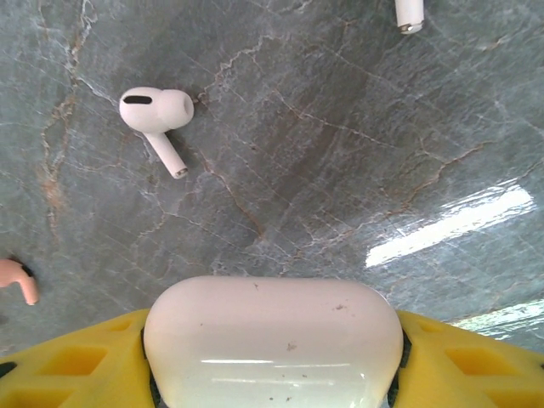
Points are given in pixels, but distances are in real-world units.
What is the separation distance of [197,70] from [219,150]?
28 millimetres

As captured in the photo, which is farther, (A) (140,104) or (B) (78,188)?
(B) (78,188)

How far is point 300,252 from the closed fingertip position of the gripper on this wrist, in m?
0.042

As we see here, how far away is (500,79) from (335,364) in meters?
0.083

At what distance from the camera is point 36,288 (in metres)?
0.192

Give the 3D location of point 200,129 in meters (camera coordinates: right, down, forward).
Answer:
(-0.027, -0.025, 0.117)

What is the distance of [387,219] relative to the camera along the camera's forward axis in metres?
0.115

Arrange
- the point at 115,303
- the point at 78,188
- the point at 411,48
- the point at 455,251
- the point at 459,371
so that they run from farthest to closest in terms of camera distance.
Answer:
1. the point at 115,303
2. the point at 78,188
3. the point at 455,251
4. the point at 411,48
5. the point at 459,371

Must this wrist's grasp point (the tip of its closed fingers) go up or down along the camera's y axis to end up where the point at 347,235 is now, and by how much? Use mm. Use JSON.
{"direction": "up", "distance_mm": 22}

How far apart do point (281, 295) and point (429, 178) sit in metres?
0.063

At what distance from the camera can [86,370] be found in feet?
0.231

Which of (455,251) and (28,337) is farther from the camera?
(28,337)

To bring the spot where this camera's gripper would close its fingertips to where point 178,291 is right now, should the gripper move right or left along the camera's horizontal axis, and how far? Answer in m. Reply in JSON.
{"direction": "left", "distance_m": 0.022}

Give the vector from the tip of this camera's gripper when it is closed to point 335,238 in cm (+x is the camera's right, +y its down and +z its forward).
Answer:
(2.2, -2.1, 3.1)

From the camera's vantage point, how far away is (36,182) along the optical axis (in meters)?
0.153

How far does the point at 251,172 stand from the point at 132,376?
0.238 ft

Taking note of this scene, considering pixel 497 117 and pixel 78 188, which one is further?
pixel 78 188

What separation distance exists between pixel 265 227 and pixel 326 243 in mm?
24

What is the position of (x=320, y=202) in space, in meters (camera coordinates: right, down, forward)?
(0.016, 0.001, 0.119)

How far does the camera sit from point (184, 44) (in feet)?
0.343

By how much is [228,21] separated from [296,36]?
0.021 metres

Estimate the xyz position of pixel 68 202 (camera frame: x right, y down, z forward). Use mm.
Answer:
(-96, 1, 154)

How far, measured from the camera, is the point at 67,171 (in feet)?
0.473

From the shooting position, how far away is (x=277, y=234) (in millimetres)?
130

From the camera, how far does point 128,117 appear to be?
0.105 metres

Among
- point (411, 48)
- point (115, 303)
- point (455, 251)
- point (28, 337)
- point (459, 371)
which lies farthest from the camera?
point (28, 337)

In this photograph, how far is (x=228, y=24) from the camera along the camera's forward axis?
9.8cm
